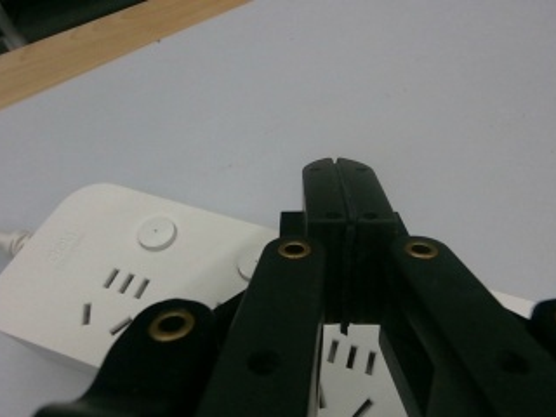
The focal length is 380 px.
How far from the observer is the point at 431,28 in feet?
0.96

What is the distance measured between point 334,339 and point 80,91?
232 mm

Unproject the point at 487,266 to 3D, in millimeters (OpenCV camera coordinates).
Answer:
(101, 28, 174)

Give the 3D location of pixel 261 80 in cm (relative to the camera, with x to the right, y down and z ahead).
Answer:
(-1.1, -8.7, 25.8)

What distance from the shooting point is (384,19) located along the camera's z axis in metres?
0.30

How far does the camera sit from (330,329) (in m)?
0.13

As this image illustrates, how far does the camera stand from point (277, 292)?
6.5cm

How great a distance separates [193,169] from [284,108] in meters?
0.07

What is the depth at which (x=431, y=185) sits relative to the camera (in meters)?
0.20

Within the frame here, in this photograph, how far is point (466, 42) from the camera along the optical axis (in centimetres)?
28.1

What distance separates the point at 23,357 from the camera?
0.524 feet

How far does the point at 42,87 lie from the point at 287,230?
28.1 cm

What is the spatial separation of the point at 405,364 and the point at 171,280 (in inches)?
3.79

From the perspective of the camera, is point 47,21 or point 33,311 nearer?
point 33,311

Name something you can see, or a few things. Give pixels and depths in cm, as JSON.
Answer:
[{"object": "white power strip", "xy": [115, 268], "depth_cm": 14.6}]

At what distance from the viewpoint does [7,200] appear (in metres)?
0.21

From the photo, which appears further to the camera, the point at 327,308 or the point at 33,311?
the point at 33,311
